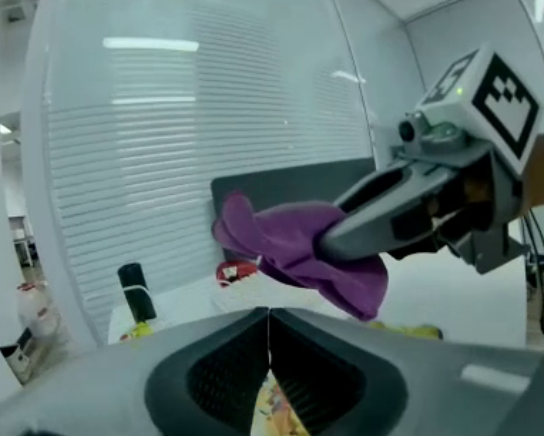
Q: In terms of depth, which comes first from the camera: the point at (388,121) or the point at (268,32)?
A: Pretty sure it's the point at (268,32).
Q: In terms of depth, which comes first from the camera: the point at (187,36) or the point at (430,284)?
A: Pretty sure it's the point at (430,284).
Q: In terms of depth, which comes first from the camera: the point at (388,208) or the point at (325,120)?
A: Pretty sure it's the point at (388,208).
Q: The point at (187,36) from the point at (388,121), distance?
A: approx 46.3 inches
